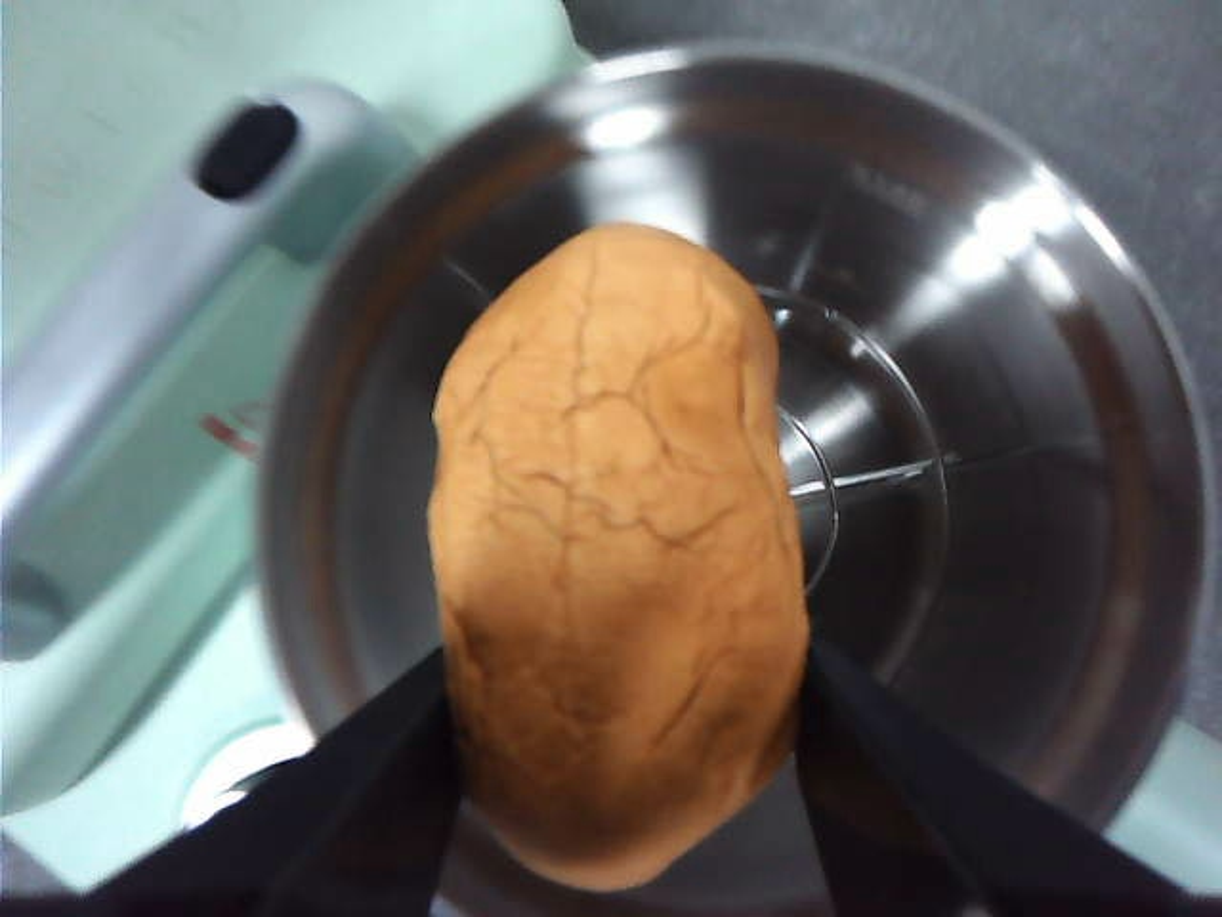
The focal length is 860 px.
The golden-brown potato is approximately five centimetres in width.
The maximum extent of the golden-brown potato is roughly eight centimetres.
